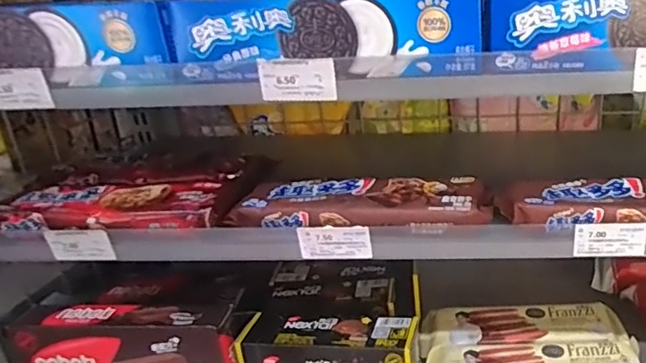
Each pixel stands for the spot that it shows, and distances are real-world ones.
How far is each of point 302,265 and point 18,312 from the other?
27.4cm

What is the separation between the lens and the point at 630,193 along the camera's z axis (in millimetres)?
394

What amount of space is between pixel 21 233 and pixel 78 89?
0.488ft

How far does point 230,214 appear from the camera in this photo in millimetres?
467

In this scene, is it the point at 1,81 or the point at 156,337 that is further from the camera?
the point at 156,337

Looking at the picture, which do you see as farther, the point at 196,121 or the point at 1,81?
the point at 196,121

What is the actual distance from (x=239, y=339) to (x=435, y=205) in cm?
23.3

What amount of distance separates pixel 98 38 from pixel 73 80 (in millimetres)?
37

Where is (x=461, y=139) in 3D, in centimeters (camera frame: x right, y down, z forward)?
(18.7, -5.6, 71.8)

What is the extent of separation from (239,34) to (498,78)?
0.176 m

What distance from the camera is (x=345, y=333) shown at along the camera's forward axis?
19.61 inches

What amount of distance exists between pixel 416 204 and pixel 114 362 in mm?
324

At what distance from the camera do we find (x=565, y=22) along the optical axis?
0.335 m

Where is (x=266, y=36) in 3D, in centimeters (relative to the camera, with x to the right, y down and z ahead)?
(-3.3, -9.5, 39.5)

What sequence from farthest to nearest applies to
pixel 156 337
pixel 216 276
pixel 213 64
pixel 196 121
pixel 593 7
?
pixel 196 121 > pixel 216 276 > pixel 156 337 > pixel 213 64 > pixel 593 7

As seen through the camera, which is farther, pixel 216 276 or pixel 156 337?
pixel 216 276

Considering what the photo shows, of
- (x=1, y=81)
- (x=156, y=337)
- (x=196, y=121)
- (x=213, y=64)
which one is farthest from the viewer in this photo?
(x=196, y=121)

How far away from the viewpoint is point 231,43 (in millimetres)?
403

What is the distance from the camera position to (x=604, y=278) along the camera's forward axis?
581mm

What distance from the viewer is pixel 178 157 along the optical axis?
0.604 metres

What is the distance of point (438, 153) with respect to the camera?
2.417 feet

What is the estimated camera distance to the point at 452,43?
36.1 cm

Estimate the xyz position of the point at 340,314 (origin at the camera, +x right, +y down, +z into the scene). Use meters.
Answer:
(0.020, 0.132, 0.539)
